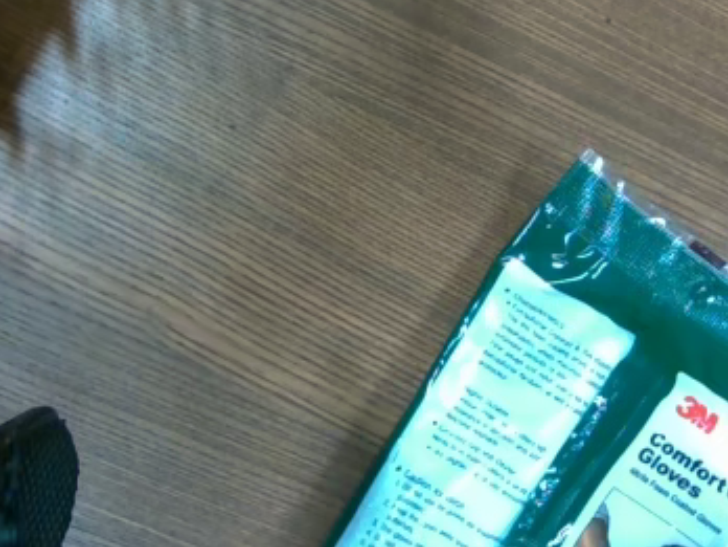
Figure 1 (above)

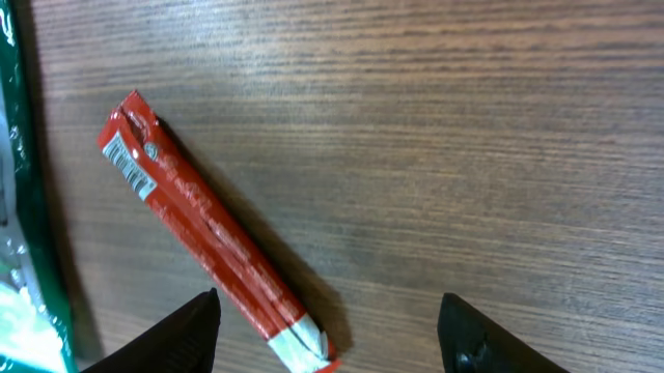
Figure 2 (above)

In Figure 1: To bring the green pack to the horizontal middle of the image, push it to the left.
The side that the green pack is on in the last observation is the left.
